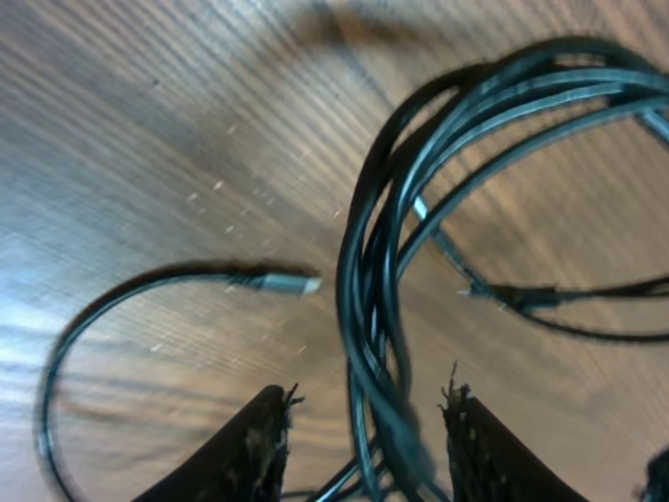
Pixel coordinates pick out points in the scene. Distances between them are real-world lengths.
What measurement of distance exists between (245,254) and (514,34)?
0.509 feet

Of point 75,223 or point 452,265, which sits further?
point 452,265

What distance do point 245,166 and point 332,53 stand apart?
55mm

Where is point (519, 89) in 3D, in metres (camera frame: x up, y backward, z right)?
(0.036, -0.096, 0.041)

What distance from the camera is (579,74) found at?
0.312 ft

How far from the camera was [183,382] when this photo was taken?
0.223 metres

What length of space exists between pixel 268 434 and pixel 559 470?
1.468 feet

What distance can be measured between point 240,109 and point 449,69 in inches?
3.59

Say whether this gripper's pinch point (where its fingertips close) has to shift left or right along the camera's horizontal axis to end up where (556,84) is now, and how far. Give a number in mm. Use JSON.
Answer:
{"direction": "right", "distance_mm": 41}

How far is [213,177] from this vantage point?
183 millimetres

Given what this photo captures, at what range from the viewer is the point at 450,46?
18.9 centimetres

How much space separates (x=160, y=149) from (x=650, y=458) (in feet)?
1.969

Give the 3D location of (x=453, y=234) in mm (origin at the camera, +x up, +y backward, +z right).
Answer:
(9, -237, 64)

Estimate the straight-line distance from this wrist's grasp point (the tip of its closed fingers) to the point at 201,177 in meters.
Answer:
0.122

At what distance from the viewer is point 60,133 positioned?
159mm

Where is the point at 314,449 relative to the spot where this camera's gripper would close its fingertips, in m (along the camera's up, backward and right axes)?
(-0.088, -0.183, -0.020)

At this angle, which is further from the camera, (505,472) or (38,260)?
(38,260)

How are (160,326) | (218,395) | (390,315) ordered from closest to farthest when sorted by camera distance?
(390,315)
(160,326)
(218,395)

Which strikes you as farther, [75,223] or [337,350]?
[337,350]

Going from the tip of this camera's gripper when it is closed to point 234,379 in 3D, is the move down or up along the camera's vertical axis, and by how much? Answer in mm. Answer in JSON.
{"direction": "down", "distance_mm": 31}

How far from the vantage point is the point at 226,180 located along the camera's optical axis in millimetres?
185

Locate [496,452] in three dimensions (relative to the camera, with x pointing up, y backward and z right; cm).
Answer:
(-3.0, -6.4, 2.4)

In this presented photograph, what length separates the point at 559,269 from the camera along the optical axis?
0.281 meters

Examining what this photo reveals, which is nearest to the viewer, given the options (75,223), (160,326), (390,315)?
(390,315)

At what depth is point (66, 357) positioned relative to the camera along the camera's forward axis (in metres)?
0.198

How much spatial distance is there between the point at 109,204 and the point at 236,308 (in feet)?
0.230

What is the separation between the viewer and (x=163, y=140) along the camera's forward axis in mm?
171
